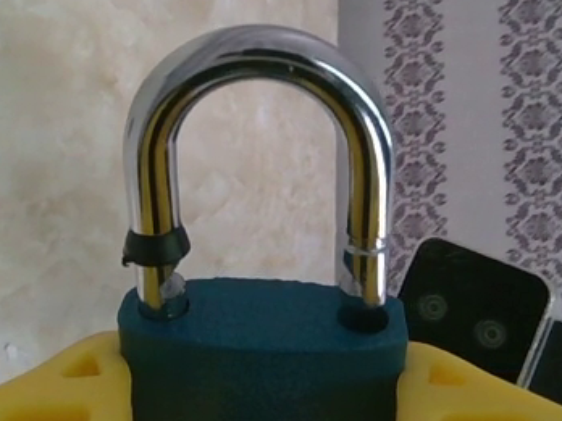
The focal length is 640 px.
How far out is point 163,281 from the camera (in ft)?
0.26

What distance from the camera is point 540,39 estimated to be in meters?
0.69

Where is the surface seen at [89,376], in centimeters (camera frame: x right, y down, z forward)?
(-2.4, 2.1, 8.1)

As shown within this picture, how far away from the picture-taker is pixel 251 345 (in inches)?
3.00

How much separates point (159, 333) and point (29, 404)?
1.6cm

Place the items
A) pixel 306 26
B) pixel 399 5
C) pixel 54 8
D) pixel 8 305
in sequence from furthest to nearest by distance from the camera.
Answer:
pixel 399 5
pixel 306 26
pixel 54 8
pixel 8 305

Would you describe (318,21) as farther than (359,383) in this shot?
Yes

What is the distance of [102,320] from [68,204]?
0.230ft

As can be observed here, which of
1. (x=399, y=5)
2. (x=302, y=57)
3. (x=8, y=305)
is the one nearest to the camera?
(x=302, y=57)

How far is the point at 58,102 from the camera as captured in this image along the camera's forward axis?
1.056ft

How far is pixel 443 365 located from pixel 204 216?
37.9 centimetres

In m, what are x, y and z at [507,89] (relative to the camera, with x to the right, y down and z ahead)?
(0.251, -0.135, 0.701)

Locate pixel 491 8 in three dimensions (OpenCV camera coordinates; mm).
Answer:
(241, -230, 713)

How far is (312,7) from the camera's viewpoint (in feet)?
2.13

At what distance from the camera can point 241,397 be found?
3.00 inches

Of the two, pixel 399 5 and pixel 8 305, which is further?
pixel 399 5

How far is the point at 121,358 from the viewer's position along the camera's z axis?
0.268 ft

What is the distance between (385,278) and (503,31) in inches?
27.68

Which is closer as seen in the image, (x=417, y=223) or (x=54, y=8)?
(x=54, y=8)

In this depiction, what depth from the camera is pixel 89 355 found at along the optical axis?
8.3 cm

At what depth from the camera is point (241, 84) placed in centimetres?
50.3

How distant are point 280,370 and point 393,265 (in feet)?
2.23
